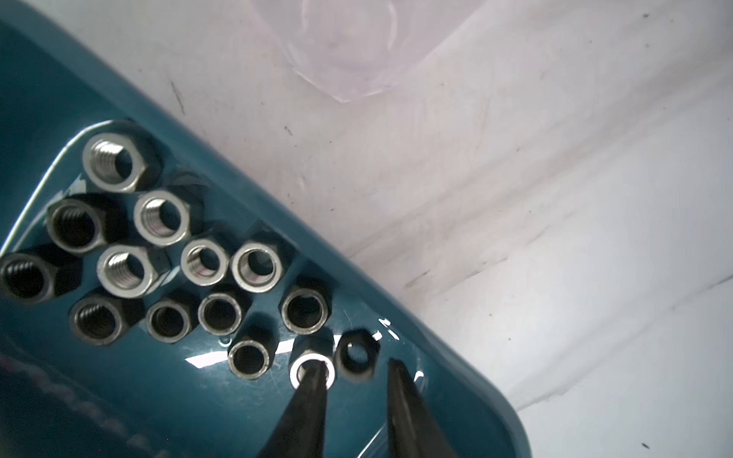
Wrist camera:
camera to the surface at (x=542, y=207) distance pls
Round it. From where the picture was taken, the surface at (x=542, y=207) is about 0.14 m away.
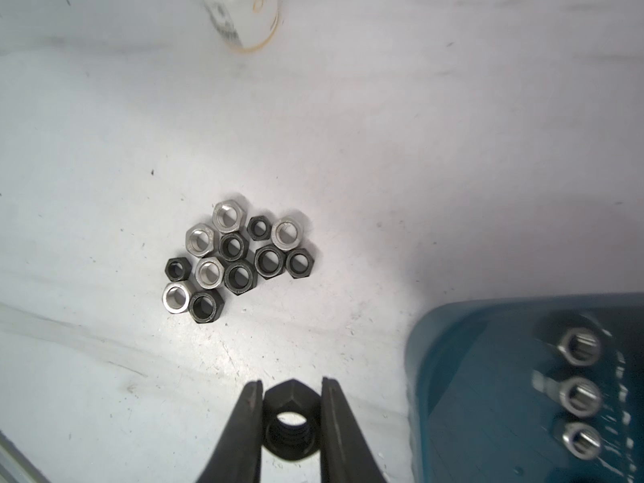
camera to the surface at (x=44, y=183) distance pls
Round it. From where the picture was taken, the surface at (x=44, y=183) is about 0.22 m away.
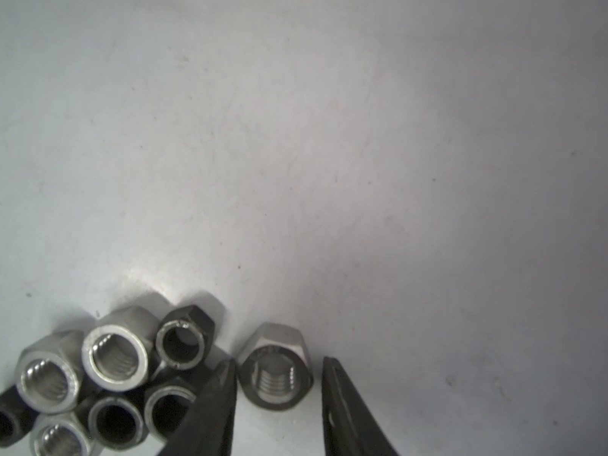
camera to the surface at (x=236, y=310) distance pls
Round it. From where the picture was taken, the surface at (x=236, y=310) is about 0.09 m away.
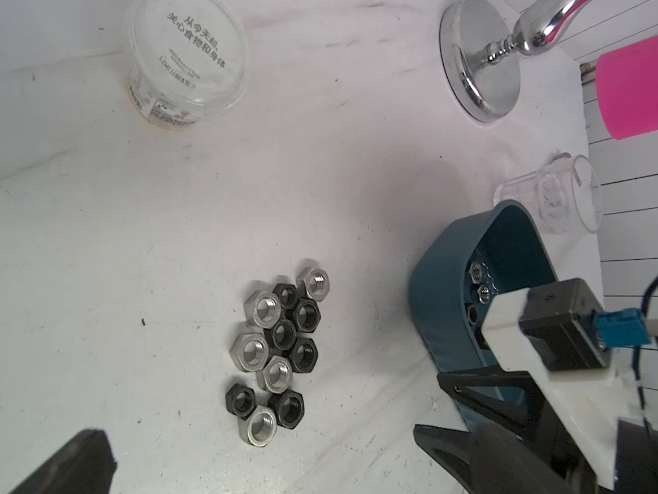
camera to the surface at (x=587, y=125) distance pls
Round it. From where the picture was taken, the surface at (x=587, y=125) is about 0.76 m away.
